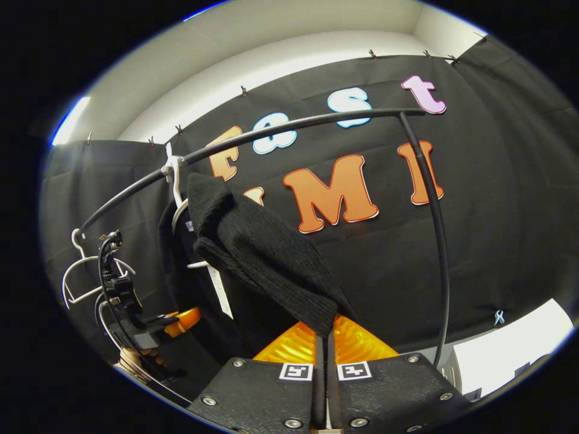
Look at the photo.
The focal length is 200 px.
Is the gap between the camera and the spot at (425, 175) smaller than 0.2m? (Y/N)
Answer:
N.
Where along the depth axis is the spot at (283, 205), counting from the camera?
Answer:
The distance from the camera to the spot at (283, 205) is 0.954m.
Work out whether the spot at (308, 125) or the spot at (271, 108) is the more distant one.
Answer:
Between the spot at (308, 125) and the spot at (271, 108), the more distant from the lens is the spot at (271, 108).
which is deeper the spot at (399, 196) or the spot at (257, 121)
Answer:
Measured from the camera, the farther of the spot at (399, 196) and the spot at (257, 121) is the spot at (257, 121).
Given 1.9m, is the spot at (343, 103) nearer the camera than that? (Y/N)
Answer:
Y.
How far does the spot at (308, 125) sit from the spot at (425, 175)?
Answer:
The spot at (308, 125) lies at a distance from the spot at (425, 175) of about 0.234m.
